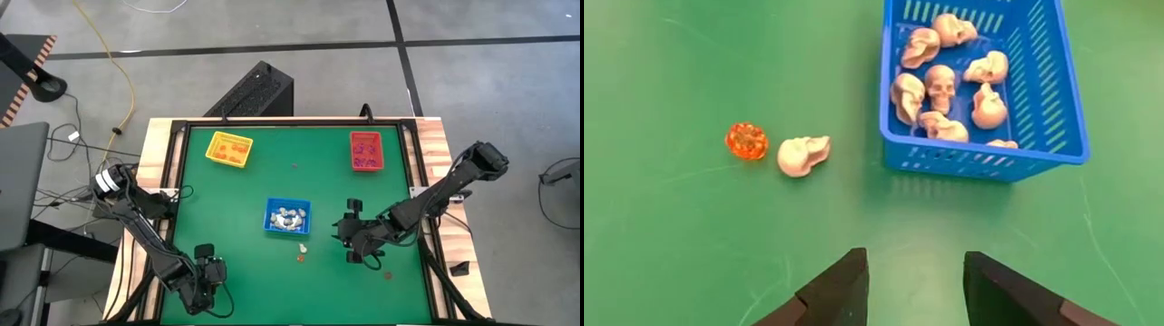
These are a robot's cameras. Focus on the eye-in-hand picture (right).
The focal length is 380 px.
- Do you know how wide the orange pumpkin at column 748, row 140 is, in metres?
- 0.025 m.
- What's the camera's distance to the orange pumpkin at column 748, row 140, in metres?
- 0.223 m.
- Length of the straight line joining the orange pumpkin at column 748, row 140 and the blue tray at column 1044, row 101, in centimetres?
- 18.5 cm.
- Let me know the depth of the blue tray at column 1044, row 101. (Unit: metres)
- 0.238 m.
